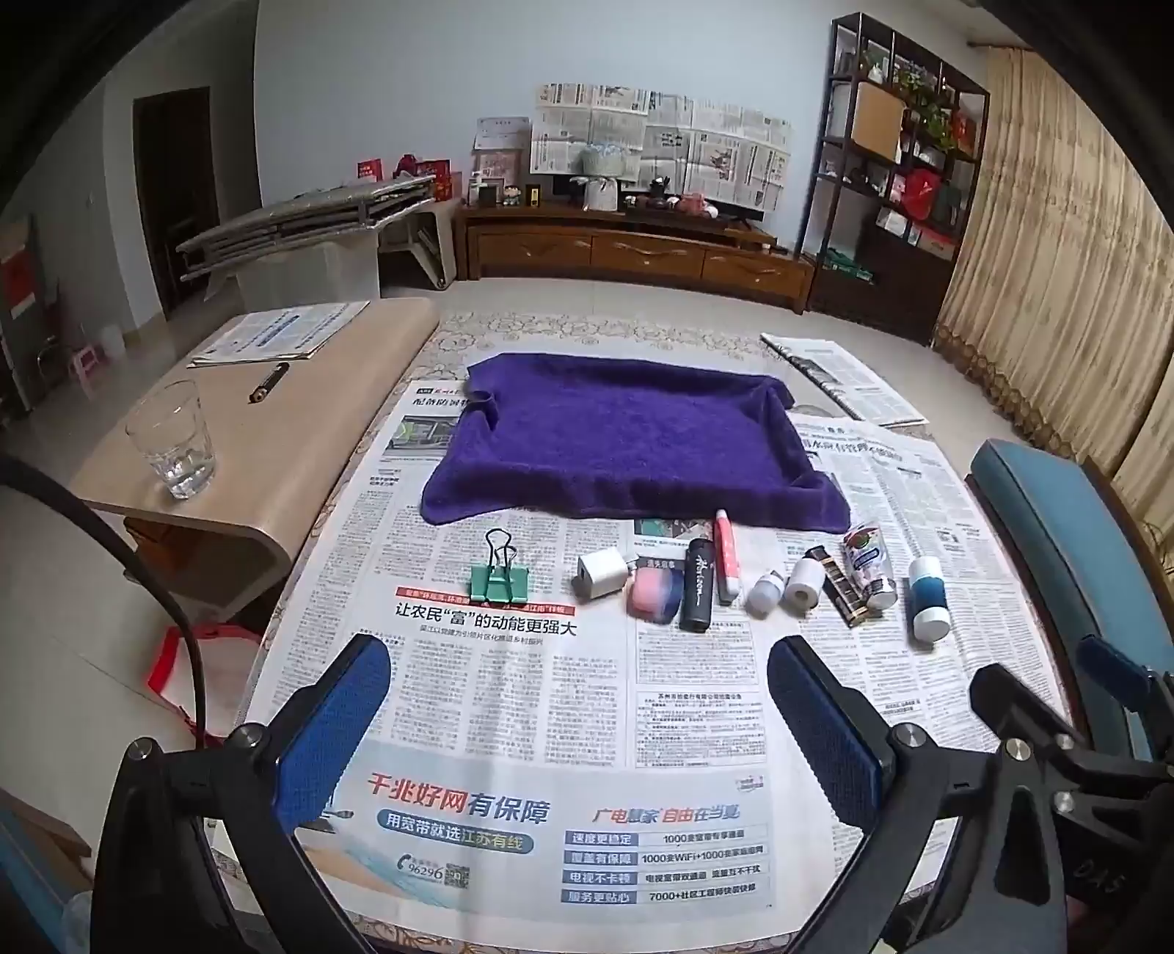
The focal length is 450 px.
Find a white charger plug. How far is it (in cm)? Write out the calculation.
Location: (600, 577)
Edges: (597, 551), (610, 593)
Size in pixels = sqrt((610 - 597)^2 + (593 - 551)^2) = 44 px
Actual size: about 3.2 cm
Distance = focal length * actual size / size in pixels = 450 * 3.2 / 44 = 32.7 cm
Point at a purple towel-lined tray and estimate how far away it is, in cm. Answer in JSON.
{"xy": [632, 441], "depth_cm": 45.2}
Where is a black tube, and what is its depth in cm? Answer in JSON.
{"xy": [698, 588], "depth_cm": 32.5}
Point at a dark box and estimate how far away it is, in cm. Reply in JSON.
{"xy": [837, 591], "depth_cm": 33.0}
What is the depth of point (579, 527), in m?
0.374
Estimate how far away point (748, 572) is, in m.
0.350
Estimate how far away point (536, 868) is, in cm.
19.4
